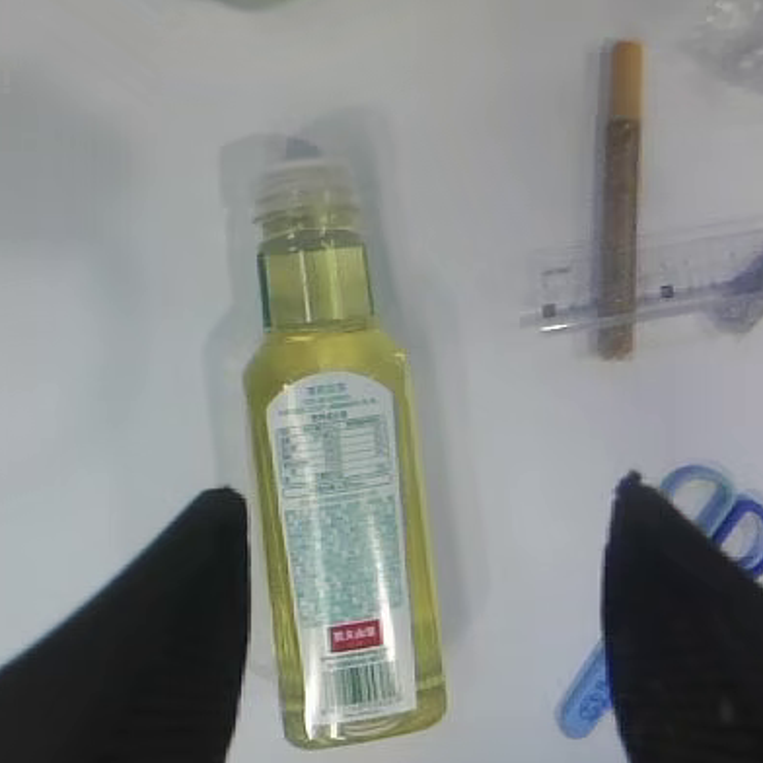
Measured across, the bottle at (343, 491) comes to 58 millimeters.
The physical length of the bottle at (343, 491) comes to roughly 202 millimeters.
